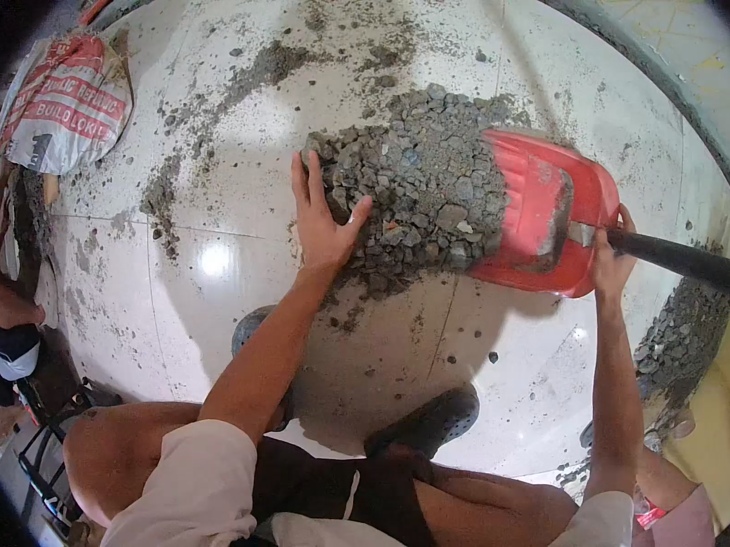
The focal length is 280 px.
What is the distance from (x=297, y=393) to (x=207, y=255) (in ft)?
1.052

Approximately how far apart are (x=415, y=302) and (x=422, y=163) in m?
0.221

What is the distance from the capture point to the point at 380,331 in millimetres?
474

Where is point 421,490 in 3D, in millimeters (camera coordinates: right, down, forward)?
(73, 299, 296)

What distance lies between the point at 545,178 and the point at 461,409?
1.467ft

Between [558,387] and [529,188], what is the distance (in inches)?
18.37

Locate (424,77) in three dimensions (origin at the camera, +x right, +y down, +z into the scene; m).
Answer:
(0.086, -0.305, 0.348)

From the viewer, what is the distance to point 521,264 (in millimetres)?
416

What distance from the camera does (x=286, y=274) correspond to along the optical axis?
44.7 cm

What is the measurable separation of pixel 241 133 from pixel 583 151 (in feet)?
1.950

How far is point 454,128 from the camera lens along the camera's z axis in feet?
1.157

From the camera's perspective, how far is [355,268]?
1.421 ft

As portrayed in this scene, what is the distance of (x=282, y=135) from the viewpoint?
383mm

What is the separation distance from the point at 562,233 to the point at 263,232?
50.5 cm

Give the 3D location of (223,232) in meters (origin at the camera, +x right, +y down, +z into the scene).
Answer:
(-0.242, -0.071, 0.434)

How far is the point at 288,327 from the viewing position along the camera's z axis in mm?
330

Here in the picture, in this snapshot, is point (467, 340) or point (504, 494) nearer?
point (504, 494)

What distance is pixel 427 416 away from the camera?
499 mm

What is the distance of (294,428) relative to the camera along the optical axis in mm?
532

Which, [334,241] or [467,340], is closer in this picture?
[334,241]
